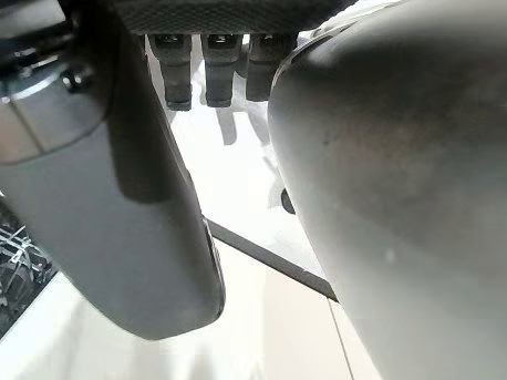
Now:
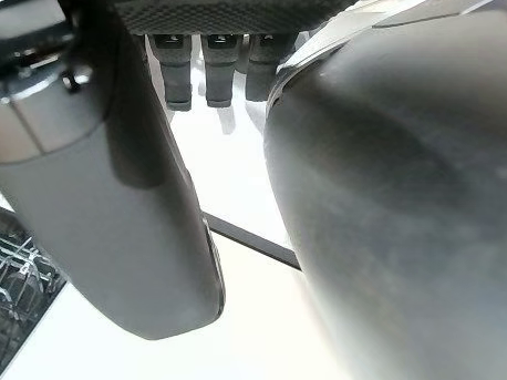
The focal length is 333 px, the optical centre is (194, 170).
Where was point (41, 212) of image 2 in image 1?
on the gripper
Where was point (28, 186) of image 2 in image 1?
on the gripper
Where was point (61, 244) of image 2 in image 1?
on the gripper
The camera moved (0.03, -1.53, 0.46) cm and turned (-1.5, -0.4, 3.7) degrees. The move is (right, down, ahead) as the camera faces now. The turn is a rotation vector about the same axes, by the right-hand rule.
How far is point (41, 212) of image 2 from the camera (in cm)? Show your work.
Same point in image 1: it moves with the camera, so can't triangulate
Estimated depth ≈ 6.1 cm
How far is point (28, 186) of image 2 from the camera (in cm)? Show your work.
Same point in image 1: it moves with the camera, so can't triangulate
Estimated depth ≈ 5.7 cm
